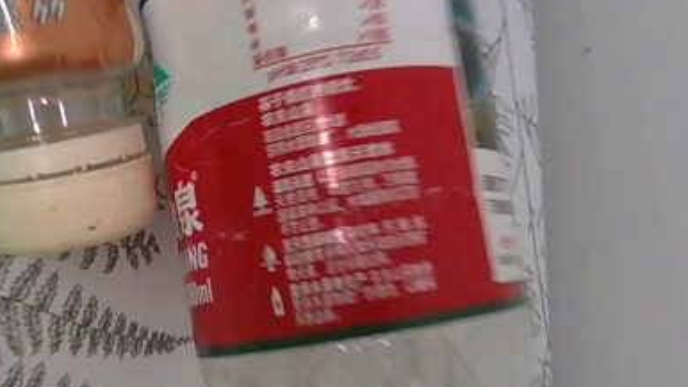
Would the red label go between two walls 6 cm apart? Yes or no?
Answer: Yes.
